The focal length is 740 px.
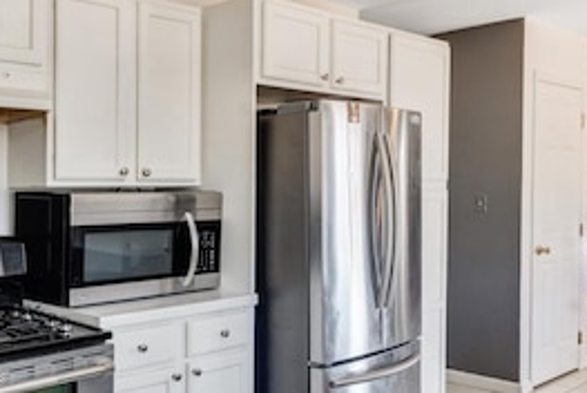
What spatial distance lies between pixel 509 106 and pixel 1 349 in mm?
3825

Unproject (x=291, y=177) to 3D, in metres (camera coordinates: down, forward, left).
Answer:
(-0.07, 2.96, 0.02)

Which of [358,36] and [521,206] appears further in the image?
[521,206]

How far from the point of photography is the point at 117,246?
8.83 feet

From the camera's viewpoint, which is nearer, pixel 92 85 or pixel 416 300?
pixel 92 85

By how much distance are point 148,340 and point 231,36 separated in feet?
4.29

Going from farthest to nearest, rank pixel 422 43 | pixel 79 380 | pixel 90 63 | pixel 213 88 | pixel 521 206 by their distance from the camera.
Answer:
1. pixel 521 206
2. pixel 422 43
3. pixel 213 88
4. pixel 90 63
5. pixel 79 380

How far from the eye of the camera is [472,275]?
5102 mm

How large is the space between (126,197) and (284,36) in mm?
995

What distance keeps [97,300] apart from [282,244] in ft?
2.61

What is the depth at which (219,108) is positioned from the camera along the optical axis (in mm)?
3095

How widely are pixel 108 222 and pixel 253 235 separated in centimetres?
63

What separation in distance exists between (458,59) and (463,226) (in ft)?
3.62

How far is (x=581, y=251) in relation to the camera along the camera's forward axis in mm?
5683

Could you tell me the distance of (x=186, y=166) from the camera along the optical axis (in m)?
3.05

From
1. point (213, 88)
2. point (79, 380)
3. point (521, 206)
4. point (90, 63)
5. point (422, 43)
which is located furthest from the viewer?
point (521, 206)

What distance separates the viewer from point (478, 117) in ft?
16.7

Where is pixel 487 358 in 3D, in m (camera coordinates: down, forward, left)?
(1.05, 5.07, -1.21)

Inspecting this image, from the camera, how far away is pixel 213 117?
312cm

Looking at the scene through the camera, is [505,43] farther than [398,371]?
Yes

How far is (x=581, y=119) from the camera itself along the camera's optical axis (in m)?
5.64

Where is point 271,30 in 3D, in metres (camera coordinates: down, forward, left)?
(-0.68, 3.09, 0.11)

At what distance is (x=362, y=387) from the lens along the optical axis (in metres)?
3.00
